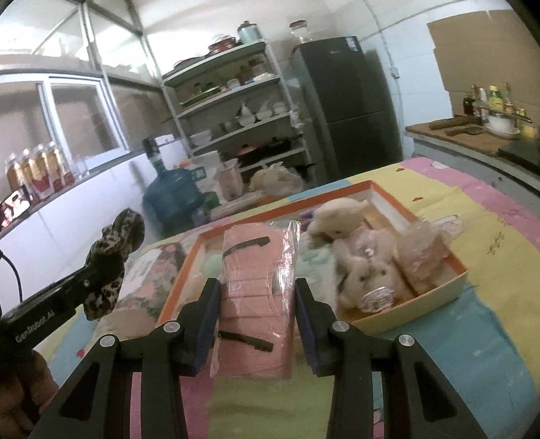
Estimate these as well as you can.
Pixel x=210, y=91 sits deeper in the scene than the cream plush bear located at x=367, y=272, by 1.50 m.
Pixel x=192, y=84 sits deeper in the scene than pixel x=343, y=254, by 1.65 m.
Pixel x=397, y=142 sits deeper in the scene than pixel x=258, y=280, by 1.69 m.
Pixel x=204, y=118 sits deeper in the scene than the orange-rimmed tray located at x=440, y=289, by 1.86 m.
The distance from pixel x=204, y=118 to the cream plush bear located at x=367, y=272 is 2.22 m.
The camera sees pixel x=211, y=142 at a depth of 1.87 m.
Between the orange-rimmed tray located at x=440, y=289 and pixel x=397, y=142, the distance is 2.15 m.
